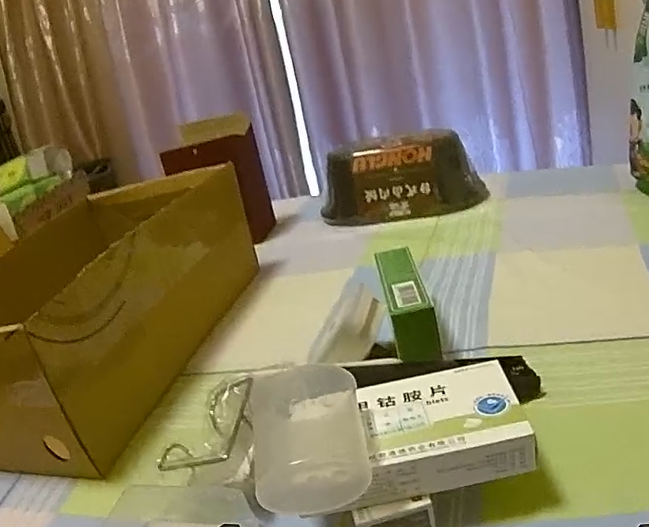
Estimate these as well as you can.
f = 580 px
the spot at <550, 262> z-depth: 53.7 cm
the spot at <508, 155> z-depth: 163.9 cm
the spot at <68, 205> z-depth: 146.2 cm
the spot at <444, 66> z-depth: 159.9 cm
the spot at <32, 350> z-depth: 35.0 cm
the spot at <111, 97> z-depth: 185.3 cm
